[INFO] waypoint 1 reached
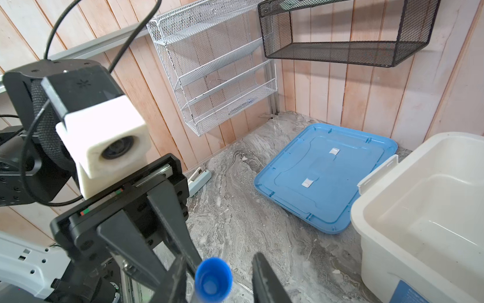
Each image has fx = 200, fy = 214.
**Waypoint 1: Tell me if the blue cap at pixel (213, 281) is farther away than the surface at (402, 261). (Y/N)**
N

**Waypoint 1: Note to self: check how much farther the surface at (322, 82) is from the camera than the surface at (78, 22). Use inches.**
approximately 9.2 inches

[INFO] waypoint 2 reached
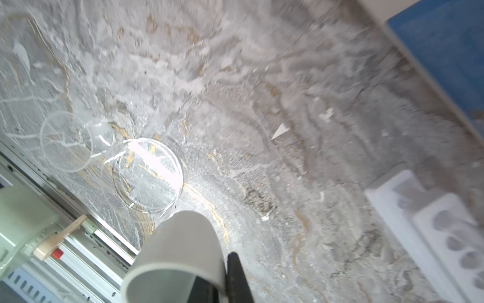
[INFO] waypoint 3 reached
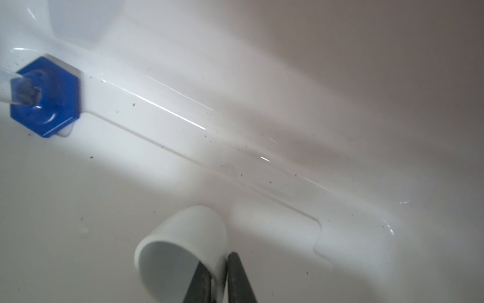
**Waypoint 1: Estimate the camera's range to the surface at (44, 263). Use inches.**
approximately 11.1 inches

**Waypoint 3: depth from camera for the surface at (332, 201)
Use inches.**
approximately 5.2 inches

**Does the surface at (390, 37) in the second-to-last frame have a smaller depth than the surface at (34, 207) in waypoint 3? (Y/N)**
N

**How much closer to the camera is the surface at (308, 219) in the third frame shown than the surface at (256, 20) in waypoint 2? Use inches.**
2.4 inches

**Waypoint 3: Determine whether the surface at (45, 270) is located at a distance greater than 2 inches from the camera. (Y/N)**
Y

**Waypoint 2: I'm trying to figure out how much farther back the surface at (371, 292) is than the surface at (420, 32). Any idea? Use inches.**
approximately 3.3 inches

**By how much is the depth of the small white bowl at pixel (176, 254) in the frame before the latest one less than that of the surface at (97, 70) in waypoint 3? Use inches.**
1.4 inches

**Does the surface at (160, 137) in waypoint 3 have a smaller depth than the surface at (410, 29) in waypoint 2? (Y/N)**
Y

